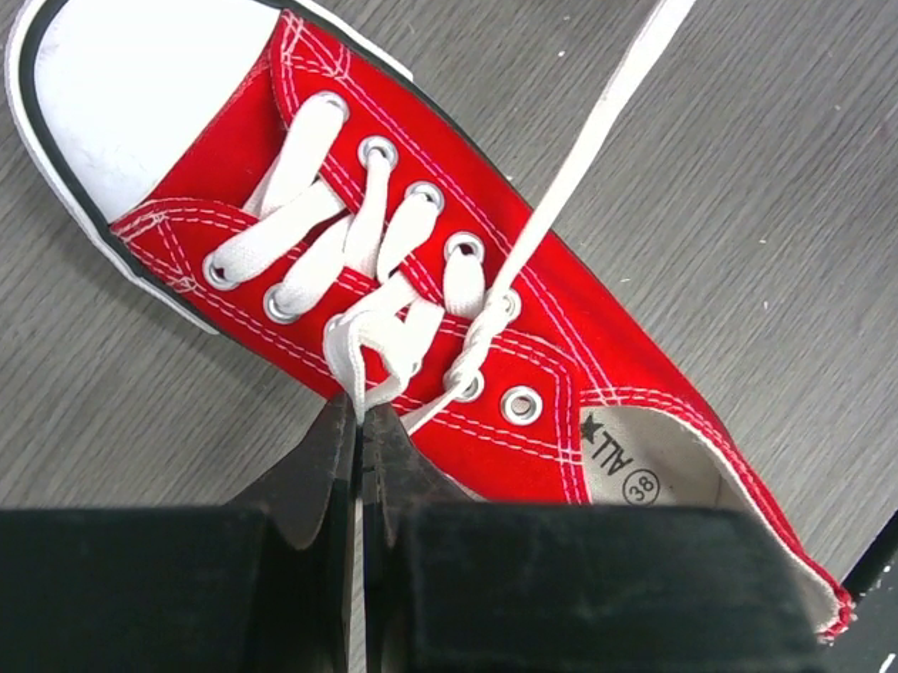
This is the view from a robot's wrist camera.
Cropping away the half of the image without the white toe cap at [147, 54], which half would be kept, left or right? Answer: Left.
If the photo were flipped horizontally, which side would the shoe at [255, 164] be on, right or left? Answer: Right.
